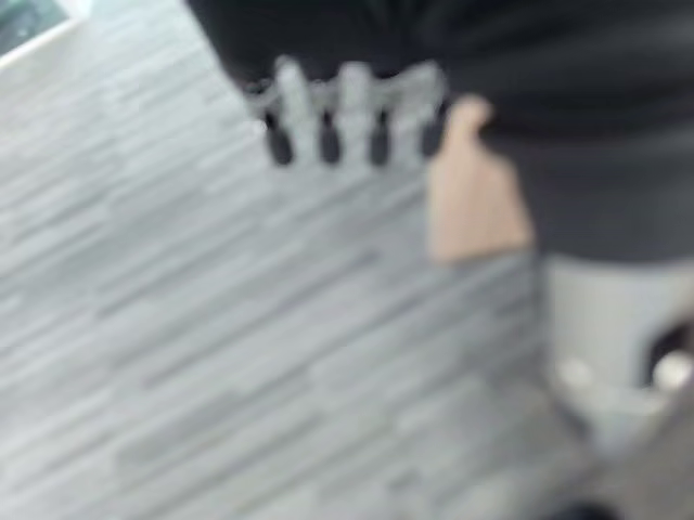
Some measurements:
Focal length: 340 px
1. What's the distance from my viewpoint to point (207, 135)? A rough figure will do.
Approximately 84 cm
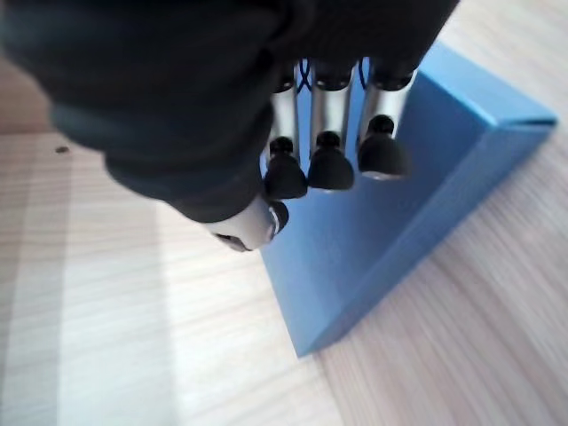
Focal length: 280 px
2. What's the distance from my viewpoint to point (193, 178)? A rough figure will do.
Approximately 7 cm
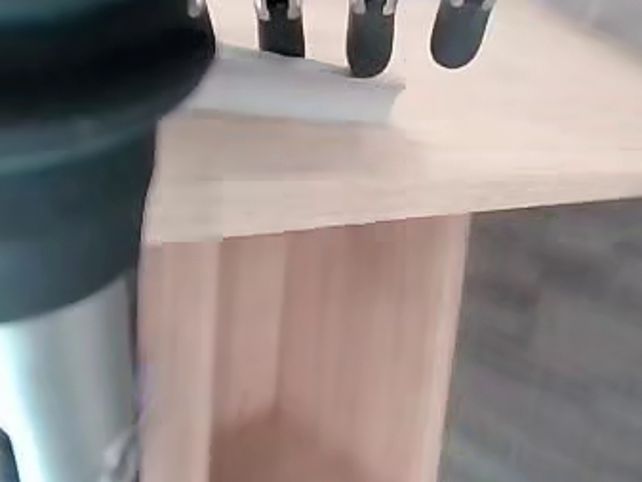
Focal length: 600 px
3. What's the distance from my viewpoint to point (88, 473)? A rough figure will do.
Approximately 7 cm
